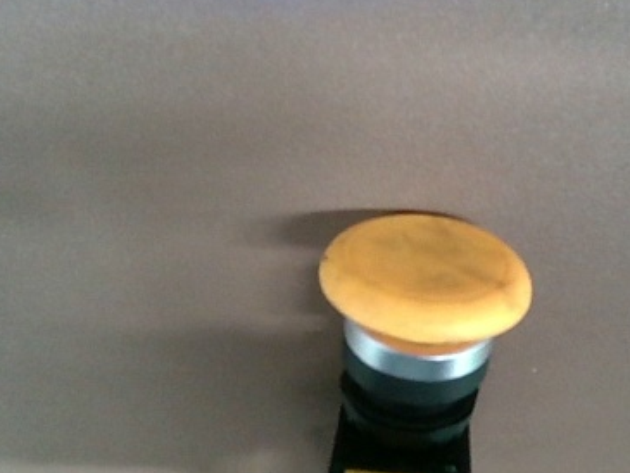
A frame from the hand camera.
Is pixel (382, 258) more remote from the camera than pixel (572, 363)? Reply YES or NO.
NO
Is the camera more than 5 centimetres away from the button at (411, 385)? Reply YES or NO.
YES
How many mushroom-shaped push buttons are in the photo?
Just one
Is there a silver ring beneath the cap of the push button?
Yes, there is a silver ring beneath the cap.
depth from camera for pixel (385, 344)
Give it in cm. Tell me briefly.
I'd say 11.7 centimetres.
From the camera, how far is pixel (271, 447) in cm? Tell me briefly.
It's roughly 16.7 centimetres from the lens.
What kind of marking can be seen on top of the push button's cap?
The top of the cap has darker, smudgy marks on it.
